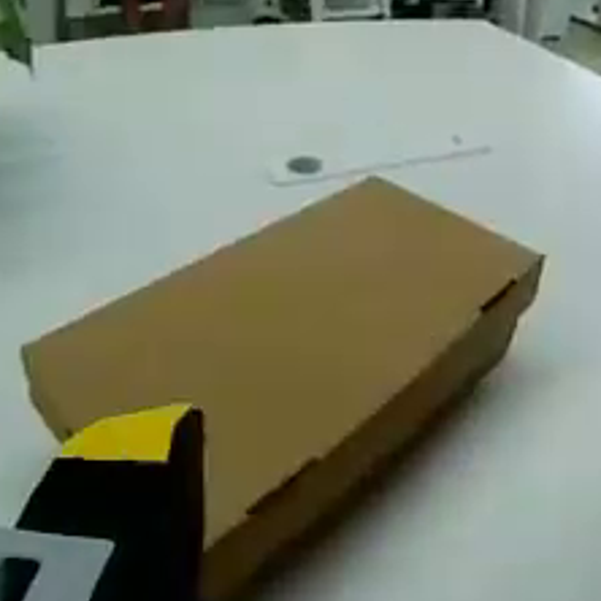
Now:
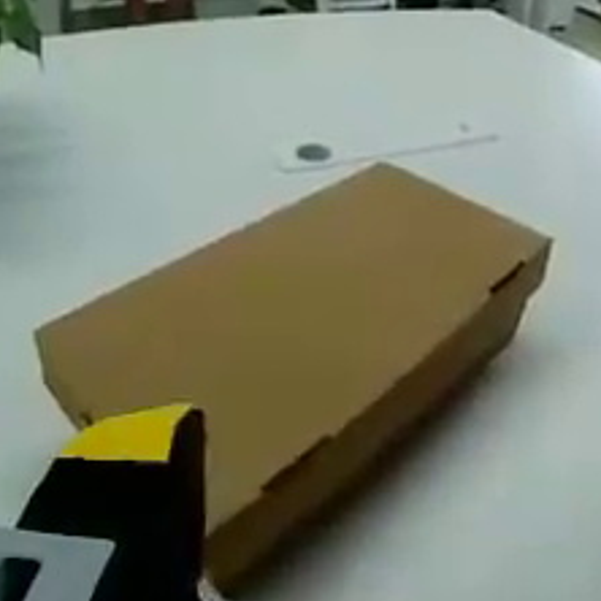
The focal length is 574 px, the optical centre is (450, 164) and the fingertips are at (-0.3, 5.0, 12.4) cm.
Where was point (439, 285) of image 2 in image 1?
[431, 300]
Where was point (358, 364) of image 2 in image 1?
[347, 384]
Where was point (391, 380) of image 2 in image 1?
[383, 397]
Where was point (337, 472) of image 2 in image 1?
[323, 495]
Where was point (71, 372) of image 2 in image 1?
[58, 388]
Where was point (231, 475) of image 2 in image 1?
[221, 493]
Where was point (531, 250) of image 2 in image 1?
[523, 267]
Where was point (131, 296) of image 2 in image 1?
[121, 311]
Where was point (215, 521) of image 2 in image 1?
[210, 531]
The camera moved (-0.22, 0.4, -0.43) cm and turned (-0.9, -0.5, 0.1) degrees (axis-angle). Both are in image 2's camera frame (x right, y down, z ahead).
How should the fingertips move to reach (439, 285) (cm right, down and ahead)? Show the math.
Match in image 1: (431, 300)
Lens distortion: small
Without the rotation = (431, 300) rotated by (0.9, 0.5, -0.1) degrees = (436, 291)
Parallax in y = 291 − 285 = 6 px, too small to triangulate
Depth by eye ≈ 33.4 cm
Right of the camera ≈ -0.6 cm
Down from the camera ≈ 7.2 cm
From the fingertips = (right, down, depth) − fingertips = (-0.6, 7.2, 33.4) − (-0.3, 5.0, 12.4) = (-0.3, 2.2, 21.0) cm
Between the fingers? no
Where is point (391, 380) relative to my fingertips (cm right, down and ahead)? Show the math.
Match in image 1: (383, 397)
Lens distortion: too large to triangulate
Depth by eye ≈ 26.6 cm
Right of the camera ≈ -2.9 cm
Down from the camera ≈ 10.6 cm
From the fingertips = (right, down, depth) − fingertips = (-2.9, 10.6, 26.6) − (-0.3, 5.0, 12.4) = (-2.6, 5.6, 14.2) cm
Between the fingers? no
